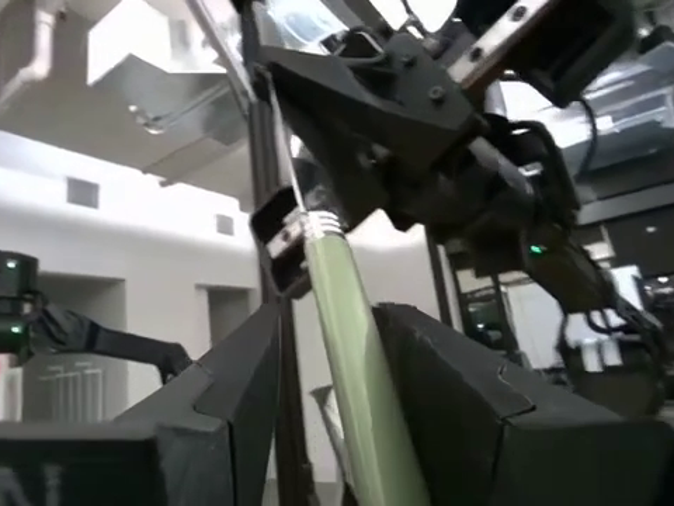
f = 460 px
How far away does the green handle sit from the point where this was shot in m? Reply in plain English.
Maybe 0.101 metres.
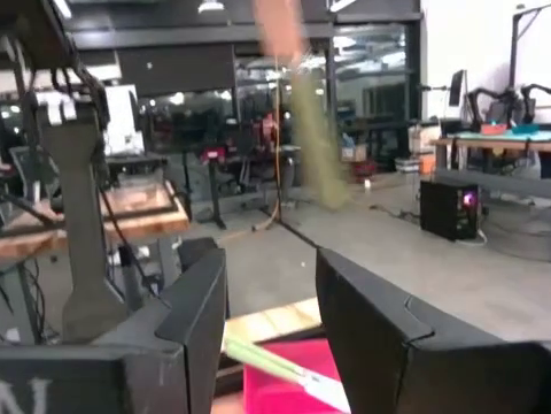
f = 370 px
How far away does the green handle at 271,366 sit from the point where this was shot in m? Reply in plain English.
Maybe 0.463 metres.
